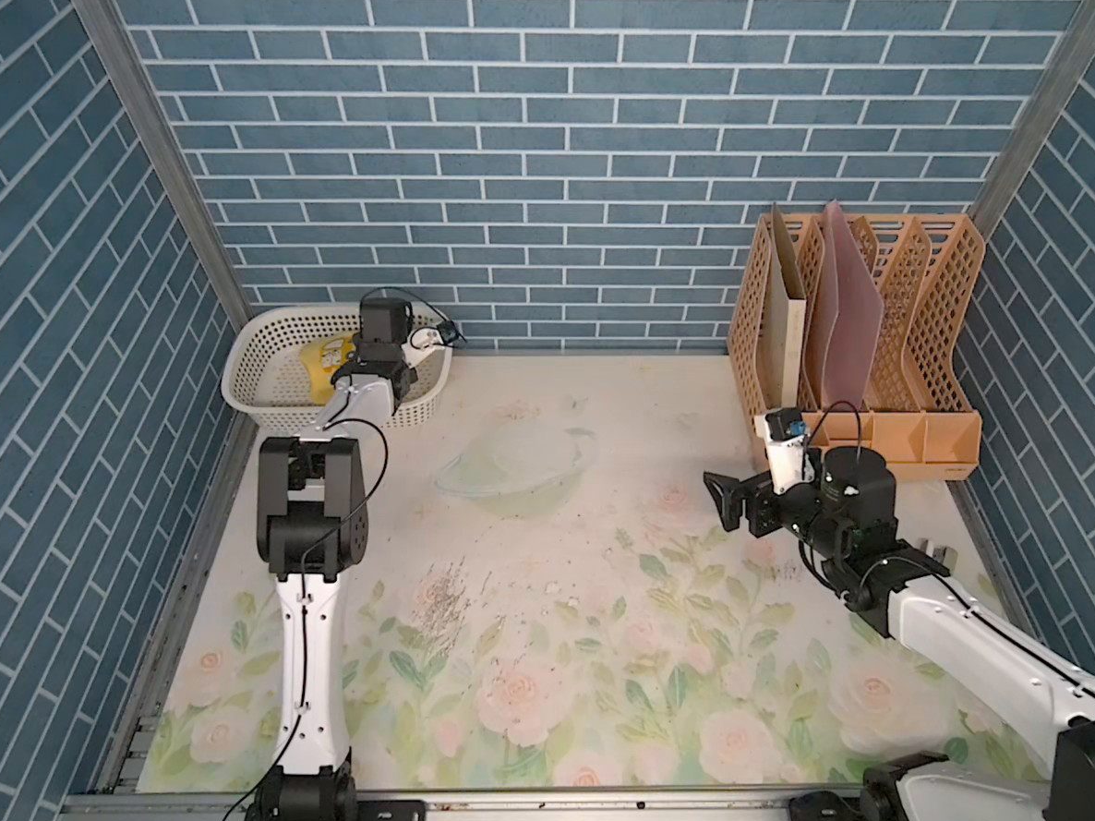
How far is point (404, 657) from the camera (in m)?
0.881
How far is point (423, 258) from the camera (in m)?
1.110
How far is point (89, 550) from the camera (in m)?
0.811
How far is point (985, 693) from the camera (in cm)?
52.0
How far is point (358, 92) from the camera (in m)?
0.906
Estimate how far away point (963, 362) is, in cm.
111.7
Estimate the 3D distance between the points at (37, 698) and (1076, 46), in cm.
142.1
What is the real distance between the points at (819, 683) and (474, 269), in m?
0.798
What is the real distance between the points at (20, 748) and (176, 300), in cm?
59.9
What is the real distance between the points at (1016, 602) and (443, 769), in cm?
83.6
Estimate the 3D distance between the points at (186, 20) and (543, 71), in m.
0.443
